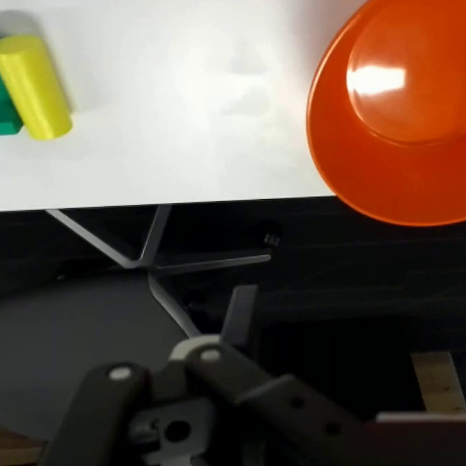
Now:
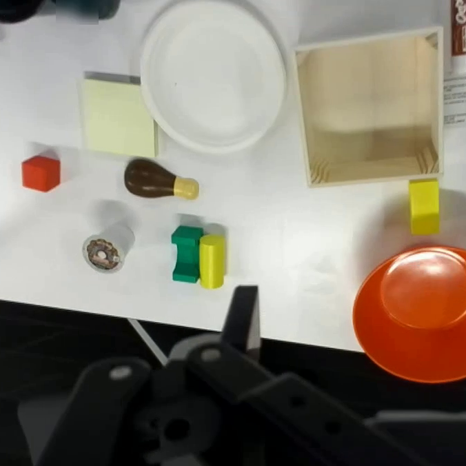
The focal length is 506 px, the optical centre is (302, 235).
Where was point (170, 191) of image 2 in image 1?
out of view
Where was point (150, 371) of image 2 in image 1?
on the gripper
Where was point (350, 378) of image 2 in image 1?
[316, 216]
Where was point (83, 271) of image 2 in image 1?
out of view
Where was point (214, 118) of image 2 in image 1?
out of view
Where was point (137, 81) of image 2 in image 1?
out of view
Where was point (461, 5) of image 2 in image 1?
out of view
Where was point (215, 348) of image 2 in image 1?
on the gripper
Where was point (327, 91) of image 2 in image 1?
out of view
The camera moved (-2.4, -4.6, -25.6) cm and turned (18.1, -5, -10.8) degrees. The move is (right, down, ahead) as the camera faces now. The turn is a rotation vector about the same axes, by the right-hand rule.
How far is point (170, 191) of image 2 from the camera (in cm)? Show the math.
Match in image 1: out of view, so can't triangulate
Depth by eye ≈ 59.3 cm
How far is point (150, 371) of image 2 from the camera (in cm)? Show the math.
Match in image 1: it moves with the camera, so can't triangulate
Depth by eye ≈ 11.3 cm
